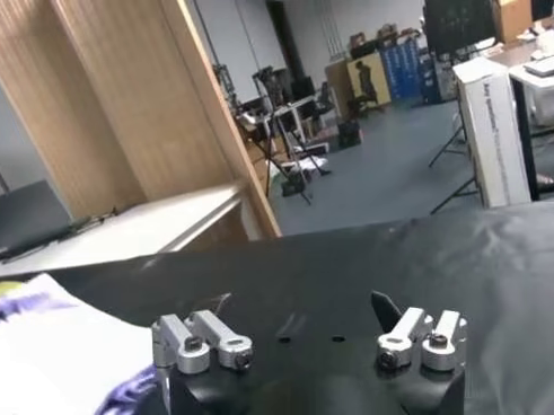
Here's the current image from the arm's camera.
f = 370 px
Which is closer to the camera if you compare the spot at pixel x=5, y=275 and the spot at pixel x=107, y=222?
The spot at pixel x=5, y=275 is nearer.
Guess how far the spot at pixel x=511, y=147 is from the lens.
1.07 meters, roughly.
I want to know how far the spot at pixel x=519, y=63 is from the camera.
1.49 meters.
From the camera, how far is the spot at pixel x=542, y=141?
Maybe 2.78 meters.
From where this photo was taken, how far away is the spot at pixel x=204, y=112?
Approximately 1.64 meters.
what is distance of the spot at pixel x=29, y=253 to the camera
I'd estimate 1.55 meters.
